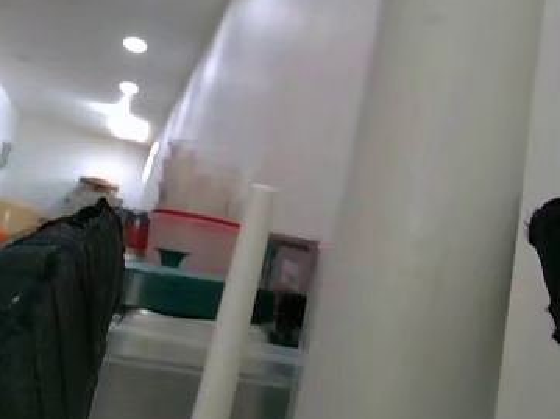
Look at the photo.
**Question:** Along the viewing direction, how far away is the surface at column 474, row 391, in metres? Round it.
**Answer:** 0.09

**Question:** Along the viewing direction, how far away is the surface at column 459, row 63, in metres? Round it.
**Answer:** 0.10

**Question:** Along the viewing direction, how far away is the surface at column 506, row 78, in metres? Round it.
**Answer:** 0.10

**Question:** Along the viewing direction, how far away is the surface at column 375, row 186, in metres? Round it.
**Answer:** 0.10

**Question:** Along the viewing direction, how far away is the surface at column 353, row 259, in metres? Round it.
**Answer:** 0.10

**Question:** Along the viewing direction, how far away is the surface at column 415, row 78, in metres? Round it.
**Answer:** 0.10

